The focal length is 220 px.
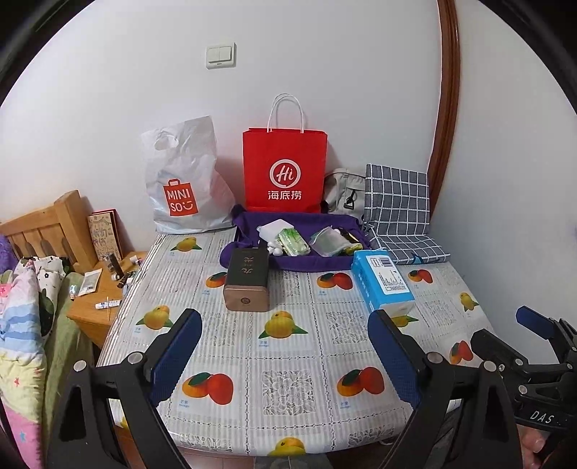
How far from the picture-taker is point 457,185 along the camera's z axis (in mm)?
611

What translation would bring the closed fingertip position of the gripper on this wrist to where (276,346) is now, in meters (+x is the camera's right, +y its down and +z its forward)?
(-0.014, 0.129, 0.224)

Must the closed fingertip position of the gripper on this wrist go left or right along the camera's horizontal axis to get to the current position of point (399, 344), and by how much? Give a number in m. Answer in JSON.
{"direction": "right", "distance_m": 0.049}

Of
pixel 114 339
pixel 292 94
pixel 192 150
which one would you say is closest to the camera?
pixel 114 339

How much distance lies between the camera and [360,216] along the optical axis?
657 millimetres

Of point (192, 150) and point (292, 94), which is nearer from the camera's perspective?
point (192, 150)

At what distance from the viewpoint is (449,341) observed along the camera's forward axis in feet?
1.131

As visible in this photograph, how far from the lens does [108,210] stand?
26.79 inches

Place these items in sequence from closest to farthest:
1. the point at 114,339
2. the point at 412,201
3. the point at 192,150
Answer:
the point at 114,339
the point at 192,150
the point at 412,201

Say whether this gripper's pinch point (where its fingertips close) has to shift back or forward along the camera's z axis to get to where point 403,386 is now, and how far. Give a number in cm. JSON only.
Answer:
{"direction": "back", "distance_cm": 6.3}

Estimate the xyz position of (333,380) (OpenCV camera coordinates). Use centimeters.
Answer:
(7.8, 20.9, 30.6)

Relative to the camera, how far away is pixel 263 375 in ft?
1.018

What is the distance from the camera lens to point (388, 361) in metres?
0.085

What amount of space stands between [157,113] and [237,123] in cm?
27.4

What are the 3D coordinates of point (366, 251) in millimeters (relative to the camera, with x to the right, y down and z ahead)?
(186, 3, 481)

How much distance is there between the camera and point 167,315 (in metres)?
0.383

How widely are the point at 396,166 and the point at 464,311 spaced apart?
1.838 ft

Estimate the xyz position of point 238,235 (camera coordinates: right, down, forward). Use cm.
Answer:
(-12.2, -3.9, 57.8)

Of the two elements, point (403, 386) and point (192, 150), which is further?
point (192, 150)

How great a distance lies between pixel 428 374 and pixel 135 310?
492 millimetres

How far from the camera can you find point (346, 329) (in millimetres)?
384

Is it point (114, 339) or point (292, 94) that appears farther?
point (292, 94)

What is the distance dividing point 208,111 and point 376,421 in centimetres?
84.0

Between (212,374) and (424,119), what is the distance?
982mm

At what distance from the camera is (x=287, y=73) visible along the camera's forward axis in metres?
0.504

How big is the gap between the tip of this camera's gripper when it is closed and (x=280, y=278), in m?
0.360

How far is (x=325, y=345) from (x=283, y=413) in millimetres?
143
